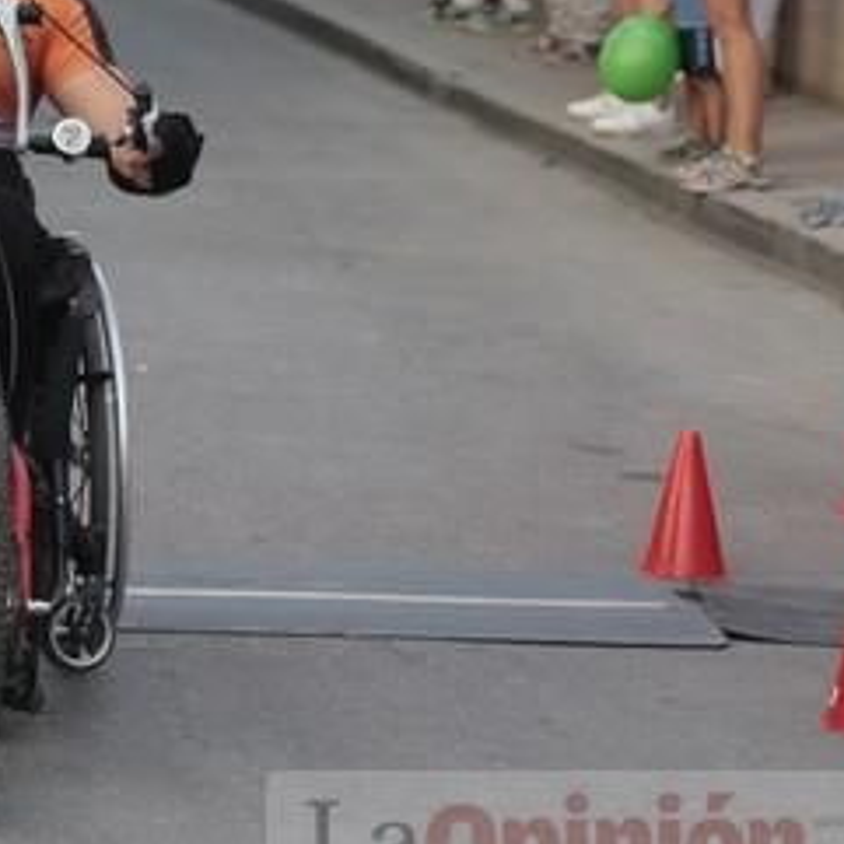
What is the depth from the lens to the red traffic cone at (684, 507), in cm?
835.2
